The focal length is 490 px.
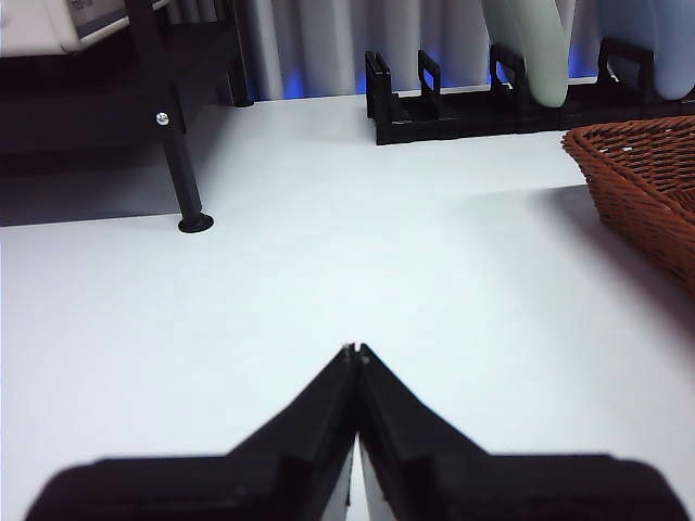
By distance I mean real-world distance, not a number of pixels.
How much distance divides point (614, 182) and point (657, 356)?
0.110 m

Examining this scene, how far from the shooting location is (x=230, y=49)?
615 mm

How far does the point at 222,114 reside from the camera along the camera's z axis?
68.7 cm

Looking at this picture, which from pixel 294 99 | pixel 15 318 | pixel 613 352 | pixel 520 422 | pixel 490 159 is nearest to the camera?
pixel 520 422

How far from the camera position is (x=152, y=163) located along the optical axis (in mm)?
548

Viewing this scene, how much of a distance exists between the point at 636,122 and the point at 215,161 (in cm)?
40.6

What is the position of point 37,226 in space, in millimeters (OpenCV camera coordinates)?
(-280, -31, 437)

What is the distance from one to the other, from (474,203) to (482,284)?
0.120 meters

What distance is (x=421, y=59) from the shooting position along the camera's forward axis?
2.050 feet

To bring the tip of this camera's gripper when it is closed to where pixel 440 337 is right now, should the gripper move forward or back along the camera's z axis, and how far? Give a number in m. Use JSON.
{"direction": "forward", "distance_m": 0.159}

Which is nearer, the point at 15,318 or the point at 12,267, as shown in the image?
the point at 15,318

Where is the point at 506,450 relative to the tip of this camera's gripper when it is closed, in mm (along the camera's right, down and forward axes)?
(69, 61, 96)

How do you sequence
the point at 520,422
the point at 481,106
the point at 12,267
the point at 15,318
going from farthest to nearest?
1. the point at 481,106
2. the point at 12,267
3. the point at 15,318
4. the point at 520,422

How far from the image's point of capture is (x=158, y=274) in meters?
0.363

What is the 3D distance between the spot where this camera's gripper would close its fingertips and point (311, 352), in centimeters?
15.8

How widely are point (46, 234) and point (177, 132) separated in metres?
0.158

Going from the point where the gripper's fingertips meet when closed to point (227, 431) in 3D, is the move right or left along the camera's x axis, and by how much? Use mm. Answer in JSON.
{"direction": "left", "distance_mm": 63}

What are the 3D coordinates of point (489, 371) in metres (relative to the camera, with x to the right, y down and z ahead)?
(0.072, 0.060, 0.268)

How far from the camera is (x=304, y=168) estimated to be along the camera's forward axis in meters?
0.516

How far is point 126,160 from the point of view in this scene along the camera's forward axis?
0.558 metres

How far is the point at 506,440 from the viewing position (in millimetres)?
232

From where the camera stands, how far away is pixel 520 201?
43.1 cm

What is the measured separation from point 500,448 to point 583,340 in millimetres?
94

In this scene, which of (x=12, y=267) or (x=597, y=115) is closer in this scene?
(x=12, y=267)

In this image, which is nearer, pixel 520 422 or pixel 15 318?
pixel 520 422

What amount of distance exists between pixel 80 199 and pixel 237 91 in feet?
1.054

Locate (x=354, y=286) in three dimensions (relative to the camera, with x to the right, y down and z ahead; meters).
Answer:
(-0.001, 0.017, 0.339)
